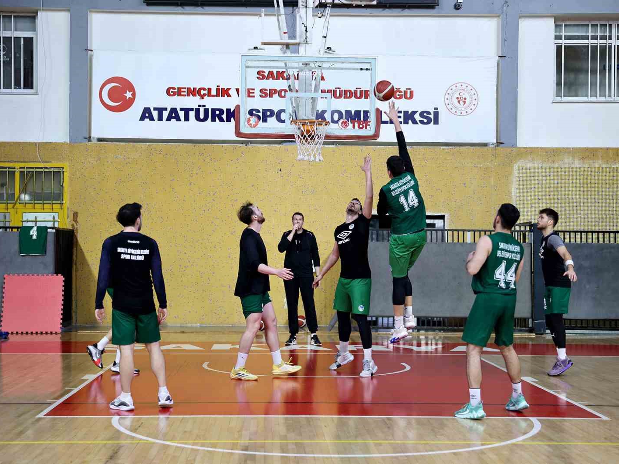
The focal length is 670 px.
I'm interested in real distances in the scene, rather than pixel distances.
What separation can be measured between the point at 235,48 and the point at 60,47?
4010 millimetres

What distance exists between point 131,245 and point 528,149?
11403 millimetres

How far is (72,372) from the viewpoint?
8726 mm

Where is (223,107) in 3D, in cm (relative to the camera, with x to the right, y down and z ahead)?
(-195, -284, 1524)

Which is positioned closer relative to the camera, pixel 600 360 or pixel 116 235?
pixel 116 235

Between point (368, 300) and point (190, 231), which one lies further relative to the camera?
point (190, 231)

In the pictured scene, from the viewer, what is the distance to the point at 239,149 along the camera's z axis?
49.8 ft

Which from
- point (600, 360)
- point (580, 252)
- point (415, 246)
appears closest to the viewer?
point (415, 246)

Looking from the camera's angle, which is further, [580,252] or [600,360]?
[580,252]

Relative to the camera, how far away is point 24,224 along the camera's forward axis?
48.8 feet

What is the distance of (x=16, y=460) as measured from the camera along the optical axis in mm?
4885

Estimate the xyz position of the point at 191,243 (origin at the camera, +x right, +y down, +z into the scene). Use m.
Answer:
(-2.65, 0.27, 15.03)

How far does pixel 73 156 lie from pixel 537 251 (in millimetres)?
10307

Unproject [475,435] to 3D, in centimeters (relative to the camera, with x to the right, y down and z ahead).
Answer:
(141, 173, 575)

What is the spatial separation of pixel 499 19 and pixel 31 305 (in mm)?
12176

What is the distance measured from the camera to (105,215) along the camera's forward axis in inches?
591

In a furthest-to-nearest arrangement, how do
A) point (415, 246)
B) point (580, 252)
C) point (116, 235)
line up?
point (580, 252), point (415, 246), point (116, 235)

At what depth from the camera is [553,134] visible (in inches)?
618

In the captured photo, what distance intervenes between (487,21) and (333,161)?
4915 mm

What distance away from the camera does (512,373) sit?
6531mm

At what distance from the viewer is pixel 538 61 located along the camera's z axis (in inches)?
623

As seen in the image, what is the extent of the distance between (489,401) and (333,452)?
2.60 metres

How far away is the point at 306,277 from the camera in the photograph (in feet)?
39.1
